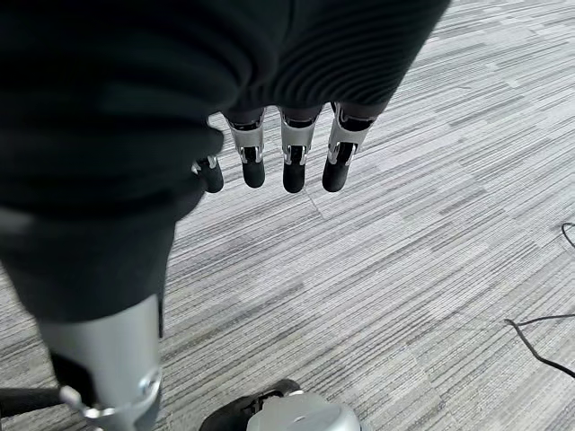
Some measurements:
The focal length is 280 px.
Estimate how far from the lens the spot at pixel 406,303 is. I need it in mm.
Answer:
It's roughly 587 millimeters from the lens.
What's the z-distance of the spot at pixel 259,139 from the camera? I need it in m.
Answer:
The depth is 0.156 meters.
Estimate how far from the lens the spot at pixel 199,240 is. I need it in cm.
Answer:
The spot at pixel 199,240 sits about 61.1 centimeters away.
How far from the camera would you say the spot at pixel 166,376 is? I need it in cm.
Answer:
I'd say 49.7 centimeters.
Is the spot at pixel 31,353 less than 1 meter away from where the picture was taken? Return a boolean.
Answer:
True
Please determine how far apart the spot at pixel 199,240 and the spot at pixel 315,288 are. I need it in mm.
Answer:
That's roughly 268 millimeters.
